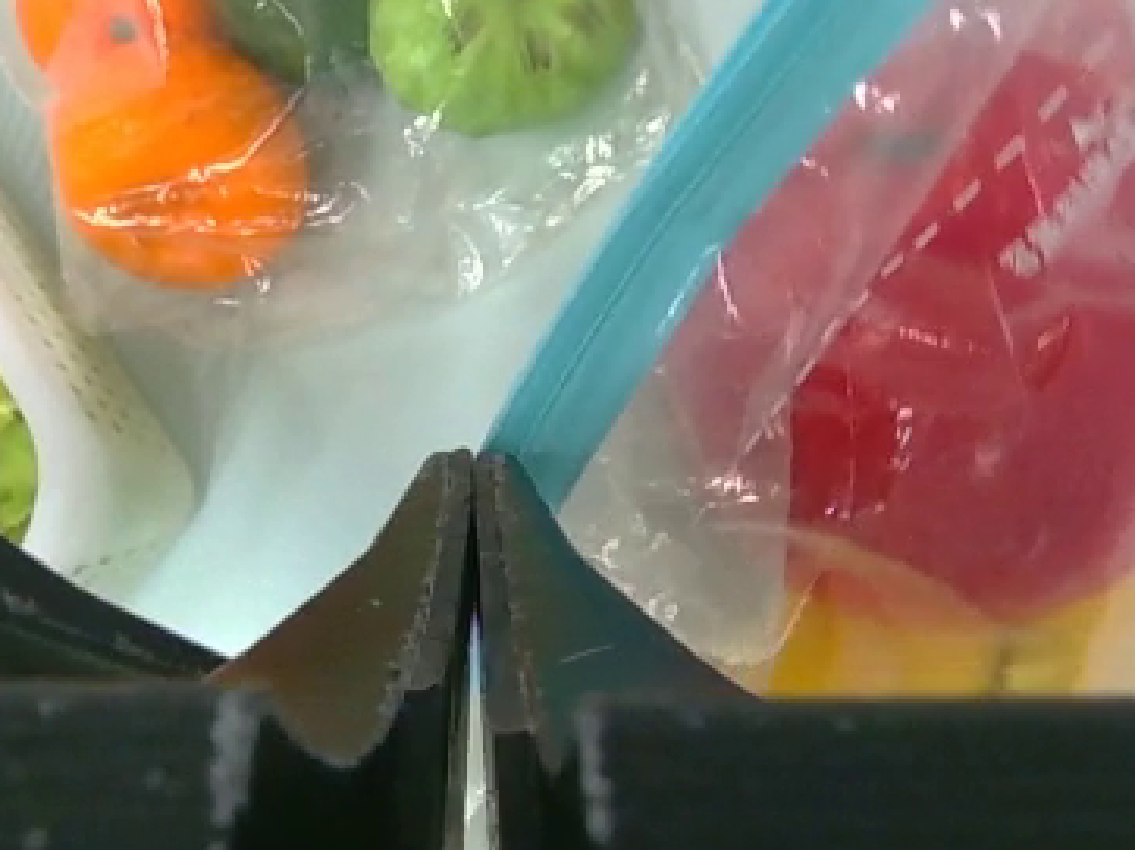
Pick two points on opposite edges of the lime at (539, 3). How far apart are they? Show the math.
Physical size ≈ 7.1 cm
Edges: (371, 3), (634, 3)
Size in the image = 634 − 371 = 263 px
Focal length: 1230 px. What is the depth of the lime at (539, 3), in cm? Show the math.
Depth = focal length × physical size ÷ size in the image = 1230 × 7.1 ÷ 263 = 33.2 cm
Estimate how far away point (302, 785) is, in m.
0.036
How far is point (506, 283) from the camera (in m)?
0.371
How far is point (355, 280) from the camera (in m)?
0.395
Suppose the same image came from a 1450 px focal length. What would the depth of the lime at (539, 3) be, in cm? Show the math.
Depth = focal length × physical size ÷ size in the image = 1450 × 7.1 ÷ 263 = 39.1 cm
